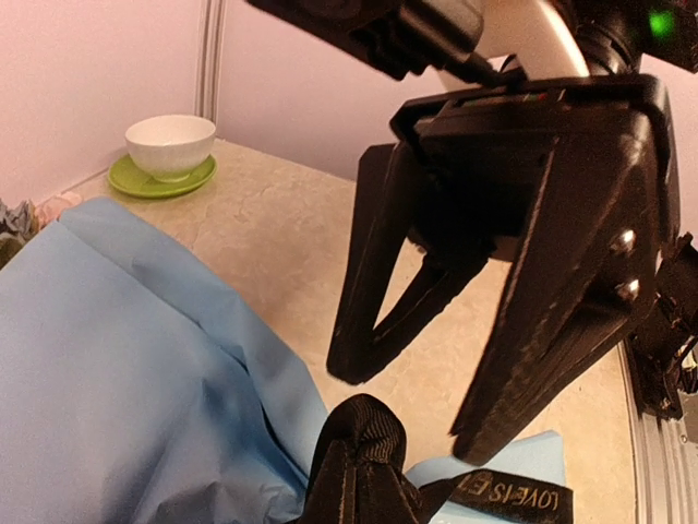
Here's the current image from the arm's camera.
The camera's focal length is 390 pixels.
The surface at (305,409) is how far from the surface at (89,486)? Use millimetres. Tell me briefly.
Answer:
As the crow flies, the surface at (89,486) to the surface at (305,409) is 121mm.
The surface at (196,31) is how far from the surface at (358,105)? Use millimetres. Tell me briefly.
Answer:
As the crow flies, the surface at (358,105) to the surface at (196,31) is 322mm.
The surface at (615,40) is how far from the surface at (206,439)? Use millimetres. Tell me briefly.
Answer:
As the crow flies, the surface at (206,439) to the surface at (615,40) is 263mm.
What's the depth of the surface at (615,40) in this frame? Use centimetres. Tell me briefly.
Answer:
The camera is separated from the surface at (615,40) by 10.6cm.
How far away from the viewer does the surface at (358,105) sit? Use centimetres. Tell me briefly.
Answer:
The camera is separated from the surface at (358,105) by 57.6cm.
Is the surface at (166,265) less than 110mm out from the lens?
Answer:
No
